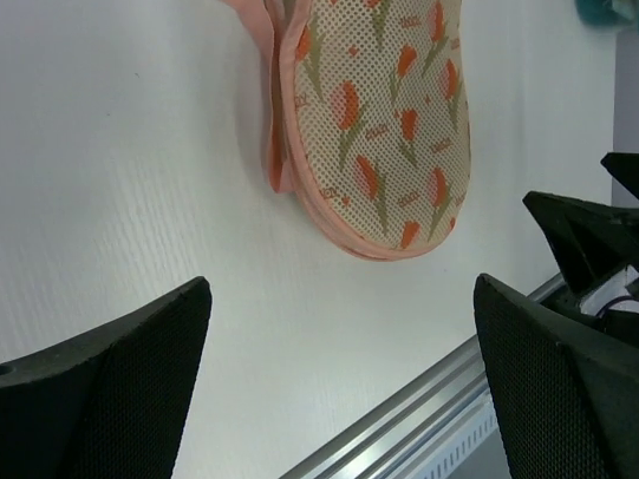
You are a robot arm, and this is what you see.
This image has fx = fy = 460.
Is the spot at (x=352, y=117) further away from the camera than the spot at (x=632, y=395)? Write 1 for yes and 0 for no.
1
Is the spot at (x=38, y=304) further away from the camera than the spot at (x=506, y=448)? Write 1 for yes and 0 for no.
1
Is the spot at (x=532, y=478) further away from the camera than the spot at (x=96, y=227)? Write 1 for yes and 0 for no.
0
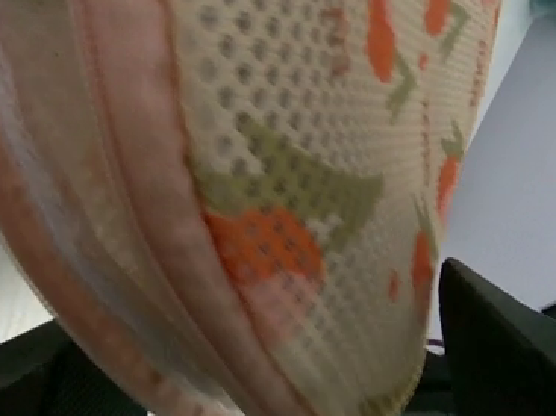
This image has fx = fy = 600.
Is the spot at (x=343, y=409) further away from the camera than the spot at (x=196, y=253)? Write 1 for yes and 0 for no.
1
Is the spot at (x=155, y=99) further away from the camera than the spot at (x=399, y=304)? Write 1 for yes and 0 for no.
0
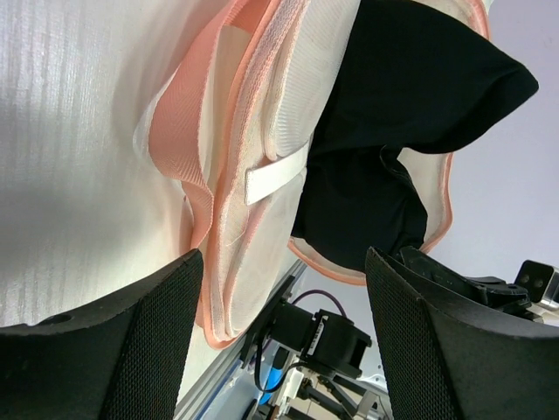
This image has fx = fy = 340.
Is the spot at (x=448, y=307) further away from the camera than the spot at (x=338, y=406)? Write 1 for yes and 0 for no.
0
Is the spot at (x=319, y=348) further away from the camera than the spot at (x=457, y=263)? Write 1 for yes and 0 for no.
0
